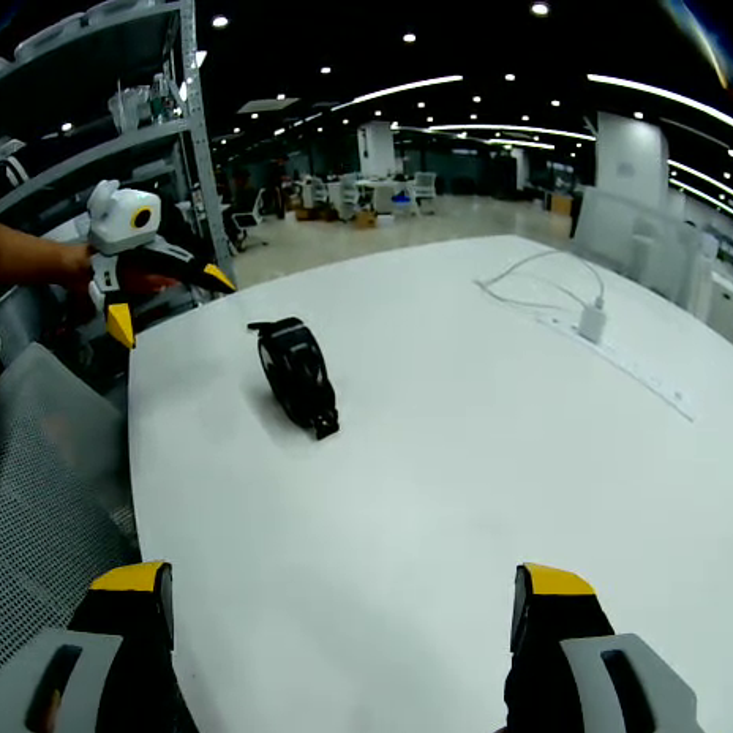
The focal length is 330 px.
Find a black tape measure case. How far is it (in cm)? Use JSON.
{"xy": [293, 359], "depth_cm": 28.0}
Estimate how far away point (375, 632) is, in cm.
16.8
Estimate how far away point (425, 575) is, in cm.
19.4
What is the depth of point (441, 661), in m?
0.148
